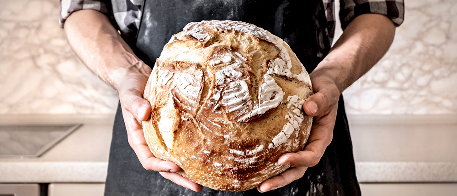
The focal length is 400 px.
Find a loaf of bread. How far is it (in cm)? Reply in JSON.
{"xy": [226, 104], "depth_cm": 56.3}
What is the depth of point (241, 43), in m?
0.602
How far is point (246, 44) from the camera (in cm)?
60.0
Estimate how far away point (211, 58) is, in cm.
58.4
